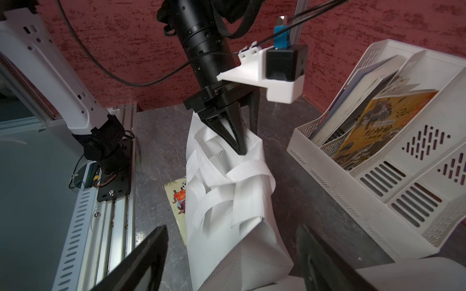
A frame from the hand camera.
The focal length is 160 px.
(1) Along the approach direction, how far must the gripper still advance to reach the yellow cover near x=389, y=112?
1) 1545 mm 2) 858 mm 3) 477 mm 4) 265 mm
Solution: 4
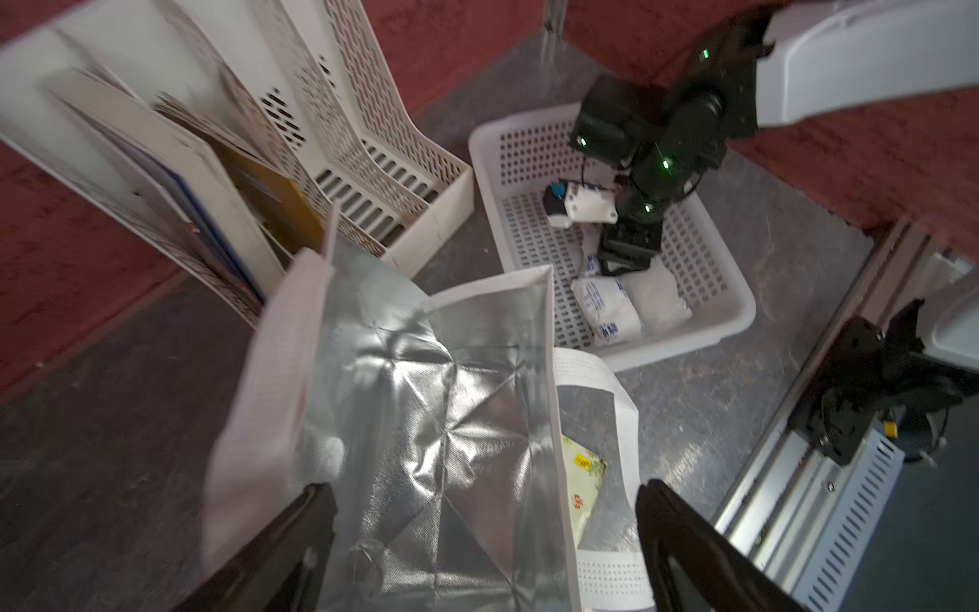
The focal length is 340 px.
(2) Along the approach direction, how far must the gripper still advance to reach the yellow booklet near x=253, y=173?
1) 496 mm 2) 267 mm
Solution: 2
